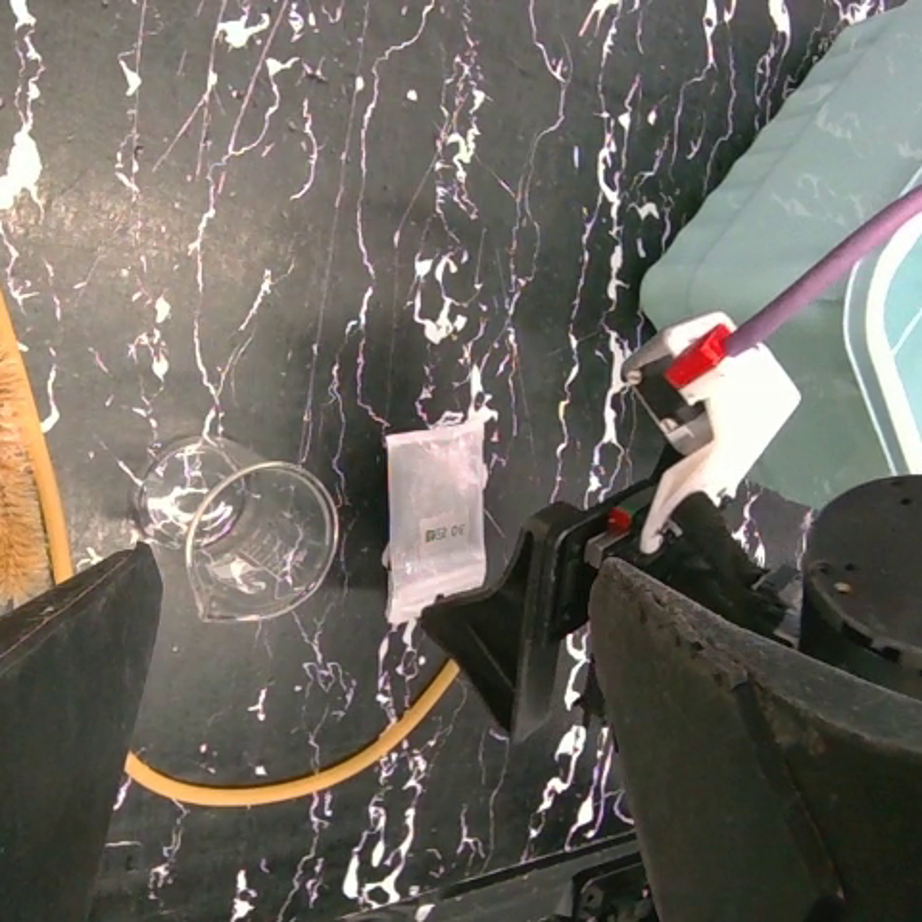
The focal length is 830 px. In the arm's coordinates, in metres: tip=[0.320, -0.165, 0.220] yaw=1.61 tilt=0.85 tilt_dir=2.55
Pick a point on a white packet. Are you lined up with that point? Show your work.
White packet: at (438, 465)
Spot straight below the gripper: (77, 414)
Offset right in the picture ~ 0.169 m
Offset up in the picture ~ -0.041 m
Picture right, in the arm's axes = (cos(yaw), sin(yaw)) = (cos(1.61), sin(1.61)) = (-0.039, 0.999)
Picture up, in the arm's axes = (-sin(yaw), cos(yaw)) = (-0.999, -0.039)
Move = offset right * picture right + offset up * picture up = 0.169 * (-0.039, 0.999) + (-0.041) * (-0.999, -0.039) = (0.034, 0.170) m
New position = tip + move = (0.320, -0.165) + (0.034, 0.170) = (0.354, 0.005) m
Distance to move = sqrt(0.034**2 + 0.170**2) = 0.173 m
Lined up (within 0.02 m)? 0.173 >= 0.02, so no
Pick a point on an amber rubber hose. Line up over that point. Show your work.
Amber rubber hose: at (200, 796)
Spot straight below the gripper: (77, 414)
Offset right in the picture ~ 0.038 m
Offset up in the picture ~ -0.178 m
Picture right, in the arm's axes = (cos(yaw), sin(yaw)) = (cos(1.61), sin(1.61)) = (-0.039, 0.999)
Picture up, in the arm's axes = (-sin(yaw), cos(yaw)) = (-0.999, -0.039)
Move = offset right * picture right + offset up * picture up = 0.038 * (-0.039, 0.999) + (-0.178) * (-0.999, -0.039) = (0.176, 0.045) m
New position = tip + move = (0.320, -0.165) + (0.176, 0.045) = (0.496, -0.120) m
Distance to move = sqrt(0.176**2 + 0.045**2) = 0.182 m
Lined up before moving (within 0.02 m)? 0.182 >= 0.02, so no
